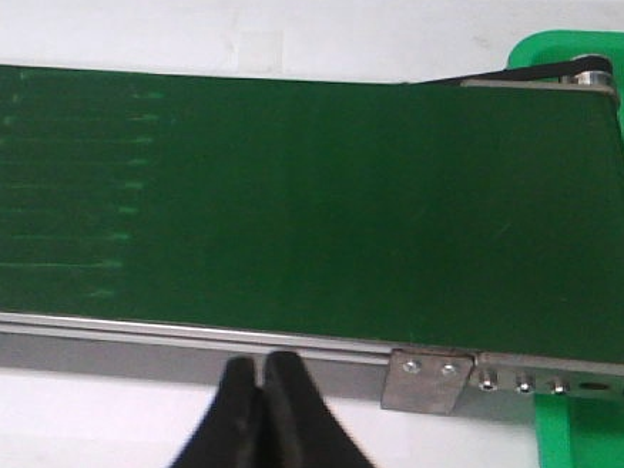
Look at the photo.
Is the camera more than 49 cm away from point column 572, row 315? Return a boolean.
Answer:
False
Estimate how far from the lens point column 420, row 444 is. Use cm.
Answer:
~34.5 cm.
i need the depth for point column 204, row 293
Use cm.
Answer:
~30.6 cm.
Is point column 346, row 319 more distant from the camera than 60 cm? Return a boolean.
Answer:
False
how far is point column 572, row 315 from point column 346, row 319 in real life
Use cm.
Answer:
~9.3 cm.
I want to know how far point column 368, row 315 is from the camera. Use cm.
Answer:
~30.2 cm.
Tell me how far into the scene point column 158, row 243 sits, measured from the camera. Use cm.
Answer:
~31.9 cm.
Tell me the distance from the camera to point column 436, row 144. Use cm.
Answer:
~35.1 cm.
